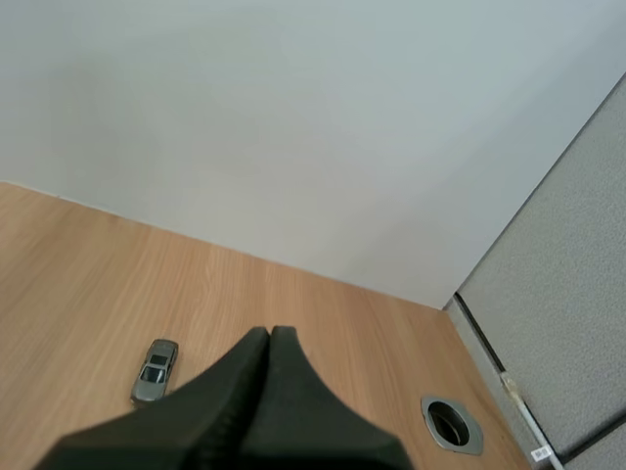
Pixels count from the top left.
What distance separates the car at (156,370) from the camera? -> 333mm, roughly.
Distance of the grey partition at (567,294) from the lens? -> Its depth is about 472mm.
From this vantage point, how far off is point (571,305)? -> About 464mm.
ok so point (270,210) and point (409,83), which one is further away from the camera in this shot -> Point (270,210) is the more distant one.
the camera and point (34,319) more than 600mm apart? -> No.
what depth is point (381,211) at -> Roughly 551mm.
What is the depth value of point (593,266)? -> Approximately 451mm.
